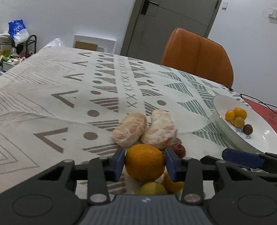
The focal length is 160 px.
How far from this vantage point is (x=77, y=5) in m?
1.28

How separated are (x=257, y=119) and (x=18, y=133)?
502 mm

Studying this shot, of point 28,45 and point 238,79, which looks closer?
point 238,79

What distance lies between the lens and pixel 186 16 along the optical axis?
4.732ft

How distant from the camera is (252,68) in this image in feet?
3.13

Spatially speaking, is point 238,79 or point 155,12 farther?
point 155,12

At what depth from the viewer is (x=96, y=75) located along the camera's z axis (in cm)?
34.1

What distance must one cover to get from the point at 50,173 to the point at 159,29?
1728 millimetres

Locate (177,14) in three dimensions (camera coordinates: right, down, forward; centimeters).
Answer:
(39.9, -104.3, 143.0)

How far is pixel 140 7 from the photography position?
4.504 feet

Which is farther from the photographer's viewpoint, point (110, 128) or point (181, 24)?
point (181, 24)

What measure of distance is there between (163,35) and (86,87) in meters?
1.55

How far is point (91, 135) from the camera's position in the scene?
202mm

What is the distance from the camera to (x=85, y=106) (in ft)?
0.80

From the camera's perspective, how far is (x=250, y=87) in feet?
3.21

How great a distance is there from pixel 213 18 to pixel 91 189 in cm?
196.3

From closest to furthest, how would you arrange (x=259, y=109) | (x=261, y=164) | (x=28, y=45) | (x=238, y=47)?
(x=261, y=164)
(x=259, y=109)
(x=238, y=47)
(x=28, y=45)

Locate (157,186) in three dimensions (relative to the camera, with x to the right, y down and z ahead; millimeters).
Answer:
(17, 68, 138)

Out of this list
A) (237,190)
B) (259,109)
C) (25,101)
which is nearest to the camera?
(237,190)

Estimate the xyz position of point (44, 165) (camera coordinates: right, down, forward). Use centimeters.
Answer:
(-10.1, 5.5, 14.2)

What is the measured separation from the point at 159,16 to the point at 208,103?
1.44 m

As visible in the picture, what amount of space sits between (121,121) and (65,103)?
0.307 feet

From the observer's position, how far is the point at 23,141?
154 mm
